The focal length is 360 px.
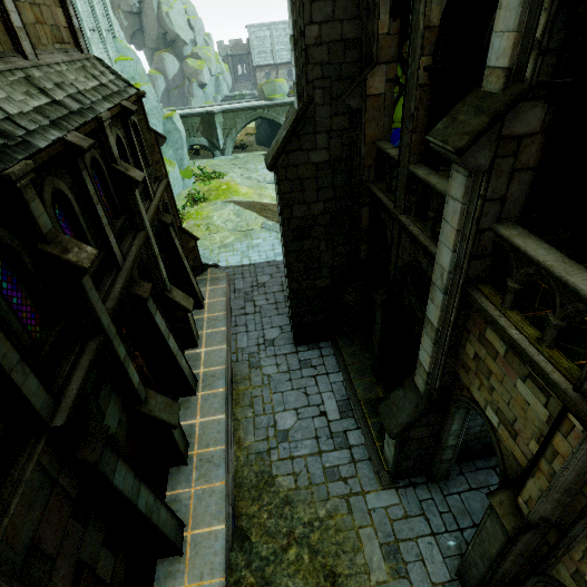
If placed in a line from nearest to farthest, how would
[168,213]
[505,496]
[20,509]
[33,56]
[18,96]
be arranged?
1. [20,509]
2. [505,496]
3. [18,96]
4. [33,56]
5. [168,213]

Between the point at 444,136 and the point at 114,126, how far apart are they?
416 inches

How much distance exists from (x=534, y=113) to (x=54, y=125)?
9035 millimetres

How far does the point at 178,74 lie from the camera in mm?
60025

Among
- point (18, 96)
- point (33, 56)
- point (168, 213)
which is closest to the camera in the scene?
point (18, 96)

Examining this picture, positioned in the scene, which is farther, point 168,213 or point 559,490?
point 168,213

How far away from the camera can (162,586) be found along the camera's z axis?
28.6 feet

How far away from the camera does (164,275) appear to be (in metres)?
13.0

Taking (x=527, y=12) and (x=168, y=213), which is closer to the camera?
(x=527, y=12)

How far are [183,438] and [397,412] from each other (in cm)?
644

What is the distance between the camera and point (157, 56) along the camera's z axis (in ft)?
193

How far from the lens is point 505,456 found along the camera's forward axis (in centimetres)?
664

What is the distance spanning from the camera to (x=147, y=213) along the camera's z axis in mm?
12804

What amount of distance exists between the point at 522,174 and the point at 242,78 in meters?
78.1

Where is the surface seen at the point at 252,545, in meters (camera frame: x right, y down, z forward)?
(-1.08, 6.51, 9.50)

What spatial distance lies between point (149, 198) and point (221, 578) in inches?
480

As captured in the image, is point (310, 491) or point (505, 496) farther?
point (310, 491)

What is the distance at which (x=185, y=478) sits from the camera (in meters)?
10.7

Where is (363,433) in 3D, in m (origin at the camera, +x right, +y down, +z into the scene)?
(2.24, 4.49, 11.70)

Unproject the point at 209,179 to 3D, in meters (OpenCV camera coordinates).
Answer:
(-7.06, -9.60, 29.51)

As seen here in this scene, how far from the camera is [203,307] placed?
17043 millimetres

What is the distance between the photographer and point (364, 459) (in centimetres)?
1108

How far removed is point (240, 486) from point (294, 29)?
12572 mm
